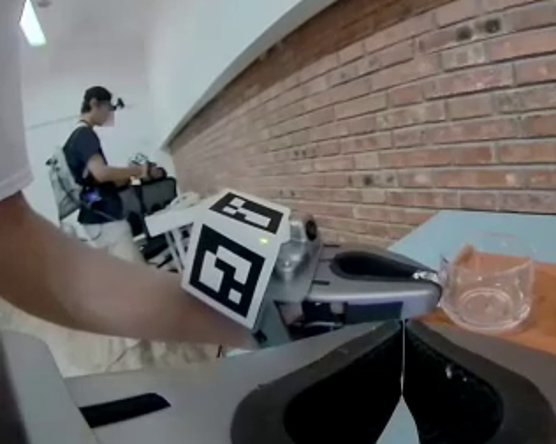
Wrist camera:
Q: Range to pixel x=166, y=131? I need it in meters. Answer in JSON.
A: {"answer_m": 3.161}
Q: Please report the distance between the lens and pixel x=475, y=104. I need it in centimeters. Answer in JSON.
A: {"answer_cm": 43.7}
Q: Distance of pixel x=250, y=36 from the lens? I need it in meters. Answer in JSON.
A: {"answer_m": 0.954}
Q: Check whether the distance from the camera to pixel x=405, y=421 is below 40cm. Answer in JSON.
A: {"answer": true}
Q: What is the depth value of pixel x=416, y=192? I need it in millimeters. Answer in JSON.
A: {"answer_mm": 670}
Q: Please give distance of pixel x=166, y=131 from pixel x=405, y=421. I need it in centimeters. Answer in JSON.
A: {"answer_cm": 349.2}
